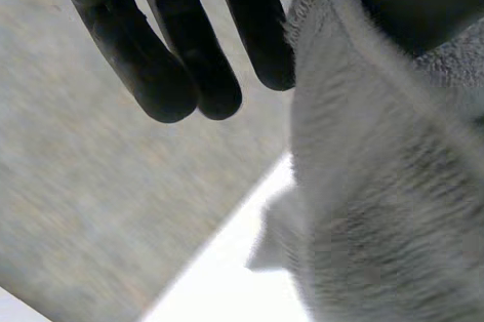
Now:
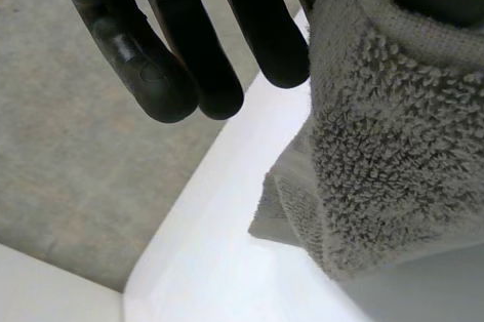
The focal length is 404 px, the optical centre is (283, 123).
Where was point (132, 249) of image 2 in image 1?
[135, 306]
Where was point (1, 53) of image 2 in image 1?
[33, 55]
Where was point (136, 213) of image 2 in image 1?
[147, 263]
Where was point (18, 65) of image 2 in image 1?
[49, 69]
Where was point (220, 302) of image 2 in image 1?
out of view
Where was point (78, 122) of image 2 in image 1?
[101, 144]
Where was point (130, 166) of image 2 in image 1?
[150, 205]
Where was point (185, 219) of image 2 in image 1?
[200, 284]
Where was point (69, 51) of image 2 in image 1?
[106, 62]
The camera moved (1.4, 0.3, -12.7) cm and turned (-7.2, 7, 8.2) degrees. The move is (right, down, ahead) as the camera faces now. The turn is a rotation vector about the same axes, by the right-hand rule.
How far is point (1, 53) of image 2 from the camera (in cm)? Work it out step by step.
Same point in image 1: (33, 55)
Lens distortion: small
With the camera's turn undone = (33, 55) rotated by (7.2, -7, -8.2) degrees = (-61, 38)
Shift in x = -61 - 1 = -62 px
Pixels from centre = -61 - 283 = -344 px
Depth = (focal length * move right - pixels from centre * move ahead) / shift = (404 * 1.4 - (-344) * (-12.7)) / (-62) = (565.6 - 4368.8) / (-62) = -3803.2 / (-62) = 61.3 cm
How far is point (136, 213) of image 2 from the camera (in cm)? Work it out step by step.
Same point in image 1: (147, 263)
Lens distortion: small
With the camera's turn undone = (147, 263) rotated by (7.2, -7, -8.2) degrees = (114, 235)
Shift in x = 114 - 136 = -22 px
Pixels from centre = 114 - 283 = -169 px
Depth = (focal length * move right - pixels from centre * move ahead) / shift = (404 * 1.4 - (-169) * (-12.7)) / (-22) = (565.6 - 2146.3) / (-22) = -1580.7 / (-22) = 71.9 cm
